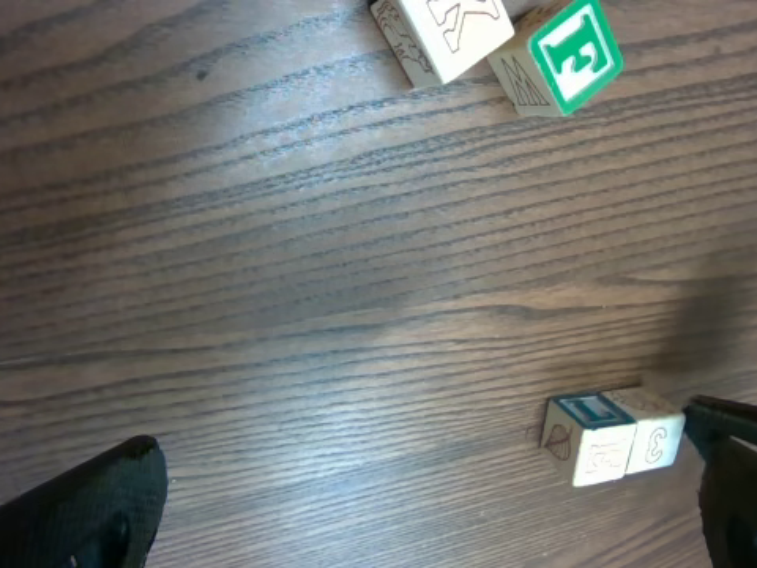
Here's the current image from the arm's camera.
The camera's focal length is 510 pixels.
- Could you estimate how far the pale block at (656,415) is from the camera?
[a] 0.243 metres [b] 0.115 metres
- a
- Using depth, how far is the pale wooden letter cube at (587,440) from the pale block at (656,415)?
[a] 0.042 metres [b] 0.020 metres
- a
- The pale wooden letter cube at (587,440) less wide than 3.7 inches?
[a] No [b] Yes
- b
